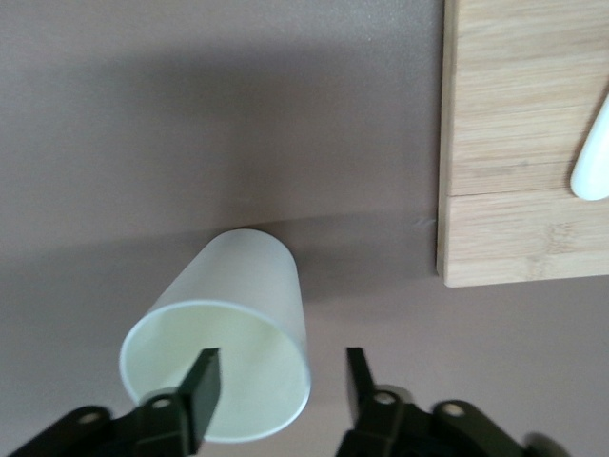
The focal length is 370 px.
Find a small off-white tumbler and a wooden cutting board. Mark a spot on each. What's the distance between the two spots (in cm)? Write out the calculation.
Small off-white tumbler: at (233, 302), depth ≈ 13.0 cm
Wooden cutting board: at (525, 81), depth ≈ 15.7 cm
Difference across the image ≈ 15.0 cm
Depth difference = 15.7 - 13.0 = 2.7 cm
Straight-line distance = sqrt(difference across the image^2 + depth difference^2) = sqrt(15.0^2 + 2.7^2) = 15.2 cm
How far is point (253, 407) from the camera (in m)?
0.162
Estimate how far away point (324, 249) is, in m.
0.208
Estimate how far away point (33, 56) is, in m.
0.167
